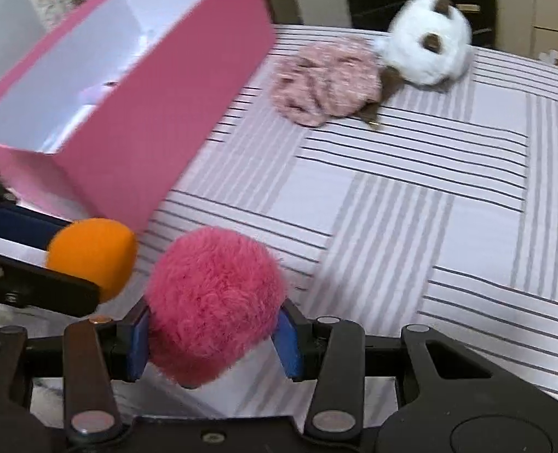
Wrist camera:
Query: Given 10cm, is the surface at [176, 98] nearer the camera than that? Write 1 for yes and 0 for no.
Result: 0
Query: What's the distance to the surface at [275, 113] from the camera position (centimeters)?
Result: 36.2cm
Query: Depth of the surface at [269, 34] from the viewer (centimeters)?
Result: 41.3cm
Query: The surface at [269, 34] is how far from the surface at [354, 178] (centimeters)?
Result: 21.6cm
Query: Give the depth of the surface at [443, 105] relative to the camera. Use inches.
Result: 12.7in
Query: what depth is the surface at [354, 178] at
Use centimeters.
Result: 30.1cm
